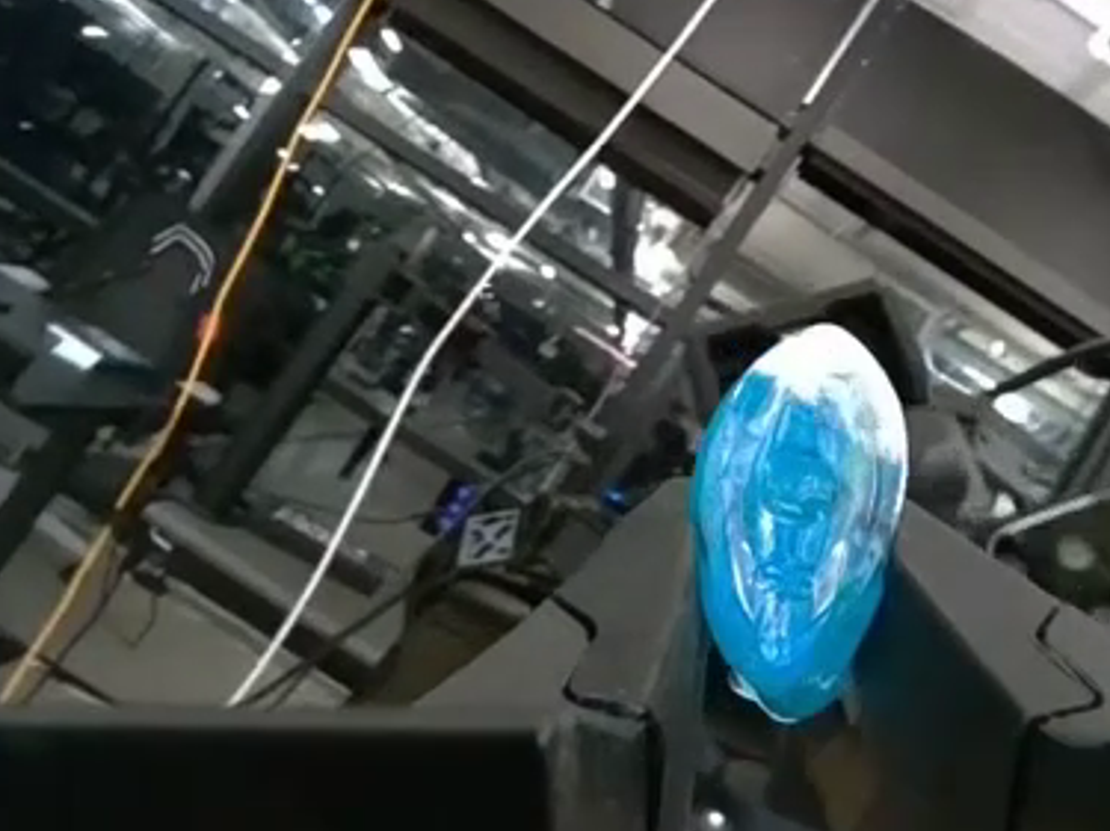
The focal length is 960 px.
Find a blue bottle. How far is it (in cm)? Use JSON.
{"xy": [800, 477], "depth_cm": 8.1}
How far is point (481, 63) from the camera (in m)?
3.52
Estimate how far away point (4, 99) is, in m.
3.50
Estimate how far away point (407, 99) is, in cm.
356.9
